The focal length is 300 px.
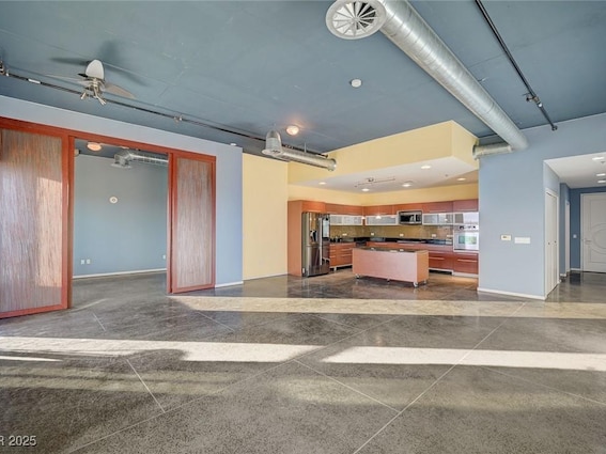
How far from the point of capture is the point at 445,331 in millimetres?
3779

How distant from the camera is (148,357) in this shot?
3.22m

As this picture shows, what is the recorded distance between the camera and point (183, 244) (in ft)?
20.8

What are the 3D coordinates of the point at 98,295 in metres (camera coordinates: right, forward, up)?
(-4.04, 6.16, -1.36)

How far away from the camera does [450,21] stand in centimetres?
277

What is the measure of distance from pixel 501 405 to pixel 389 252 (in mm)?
5142

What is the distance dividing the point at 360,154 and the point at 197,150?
361 cm

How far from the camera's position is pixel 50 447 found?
6.36 ft

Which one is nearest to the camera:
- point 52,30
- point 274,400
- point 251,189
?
point 274,400

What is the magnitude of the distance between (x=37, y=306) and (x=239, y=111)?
4464 millimetres

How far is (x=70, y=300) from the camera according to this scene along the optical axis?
17.2 feet

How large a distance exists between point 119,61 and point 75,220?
6.16m

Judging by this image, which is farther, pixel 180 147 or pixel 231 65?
pixel 180 147

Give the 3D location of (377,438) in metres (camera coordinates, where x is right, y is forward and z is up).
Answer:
(0.49, 1.89, -1.36)

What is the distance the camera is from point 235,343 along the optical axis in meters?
3.53

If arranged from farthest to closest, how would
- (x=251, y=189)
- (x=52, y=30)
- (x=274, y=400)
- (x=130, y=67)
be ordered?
(x=251, y=189) > (x=130, y=67) > (x=52, y=30) > (x=274, y=400)

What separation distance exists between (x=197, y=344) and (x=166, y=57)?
3.34m

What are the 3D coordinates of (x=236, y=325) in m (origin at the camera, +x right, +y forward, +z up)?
(-0.90, 4.18, -1.36)

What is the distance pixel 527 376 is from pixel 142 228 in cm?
966

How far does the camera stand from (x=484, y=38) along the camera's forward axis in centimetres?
299

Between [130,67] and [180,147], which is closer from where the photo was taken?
[130,67]

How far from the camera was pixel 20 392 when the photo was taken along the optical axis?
2.57m
